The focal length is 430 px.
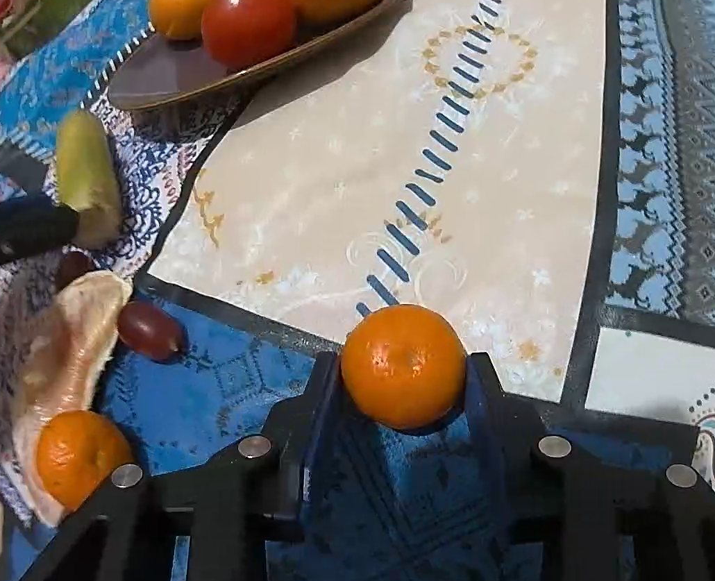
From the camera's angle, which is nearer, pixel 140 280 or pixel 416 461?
pixel 416 461

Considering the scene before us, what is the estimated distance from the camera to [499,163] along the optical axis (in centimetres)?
14.7

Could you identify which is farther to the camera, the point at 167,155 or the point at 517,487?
the point at 167,155

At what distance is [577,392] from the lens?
0.11 metres

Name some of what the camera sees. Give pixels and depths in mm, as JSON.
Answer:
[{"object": "brown plate", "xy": [190, 78], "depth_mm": 223}, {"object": "patterned cloth", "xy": [447, 164], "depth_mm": 153}, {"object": "yellow-green stick", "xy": [89, 178], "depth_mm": 172}, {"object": "small orange", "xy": [403, 366], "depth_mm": 106}, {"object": "tomato", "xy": [249, 22], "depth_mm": 165}]

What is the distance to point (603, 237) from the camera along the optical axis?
12.4 cm

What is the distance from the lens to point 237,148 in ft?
0.60

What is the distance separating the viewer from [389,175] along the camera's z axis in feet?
0.52

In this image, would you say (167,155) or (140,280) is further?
(167,155)

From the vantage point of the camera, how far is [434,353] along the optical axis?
10.7 centimetres

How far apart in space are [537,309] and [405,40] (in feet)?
0.48

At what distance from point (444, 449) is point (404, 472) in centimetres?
1.3

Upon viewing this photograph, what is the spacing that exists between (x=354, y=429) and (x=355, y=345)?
30 mm

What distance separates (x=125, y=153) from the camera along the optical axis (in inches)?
8.50

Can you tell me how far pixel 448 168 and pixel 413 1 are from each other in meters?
0.13

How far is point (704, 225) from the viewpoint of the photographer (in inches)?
4.40

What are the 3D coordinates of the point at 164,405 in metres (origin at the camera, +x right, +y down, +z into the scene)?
(-0.070, 0.041, 0.139)

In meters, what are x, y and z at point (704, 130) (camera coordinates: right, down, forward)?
(0.142, -0.064, 0.124)
